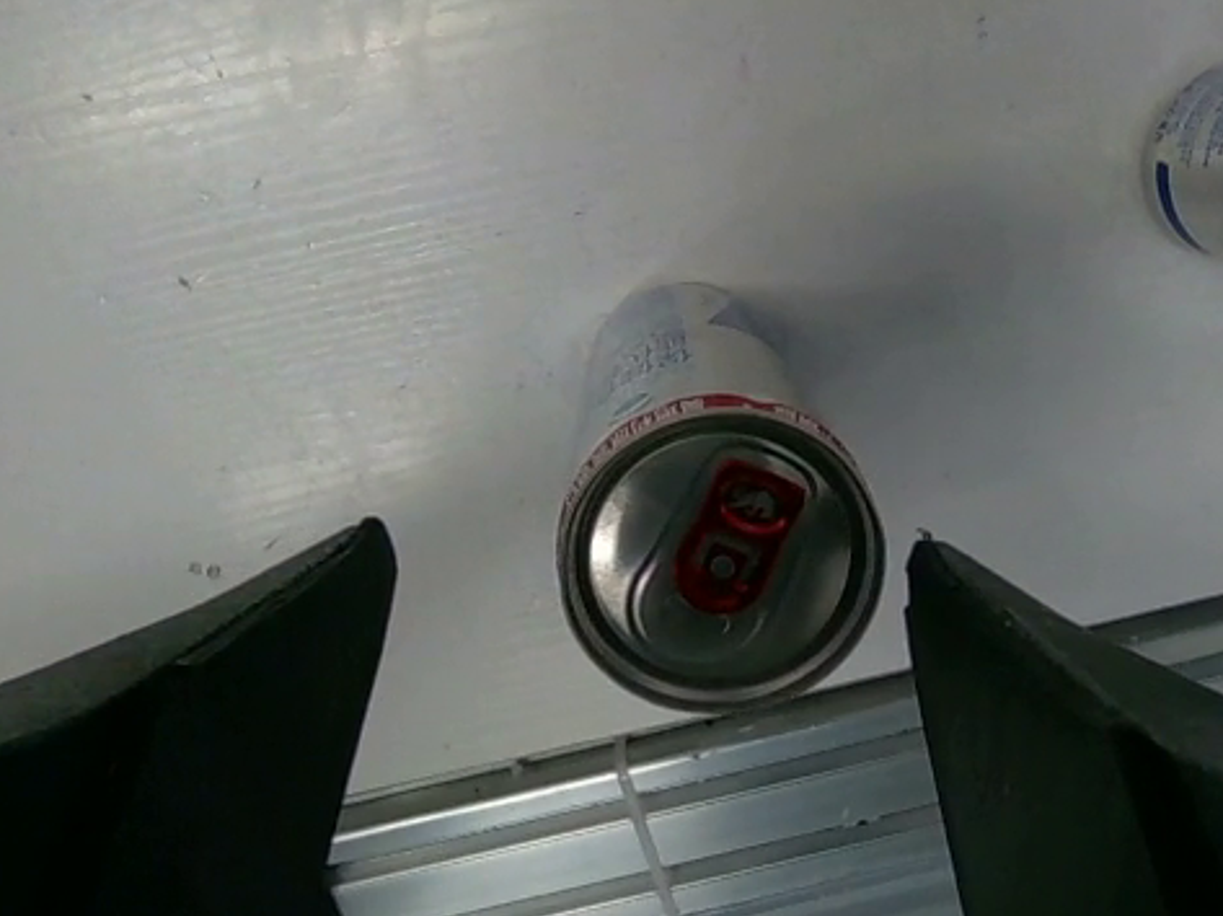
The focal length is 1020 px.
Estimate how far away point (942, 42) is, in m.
0.263
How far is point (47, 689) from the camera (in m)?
0.086
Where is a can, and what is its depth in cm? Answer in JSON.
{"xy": [722, 544], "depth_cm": 15.6}
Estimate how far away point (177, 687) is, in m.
0.088
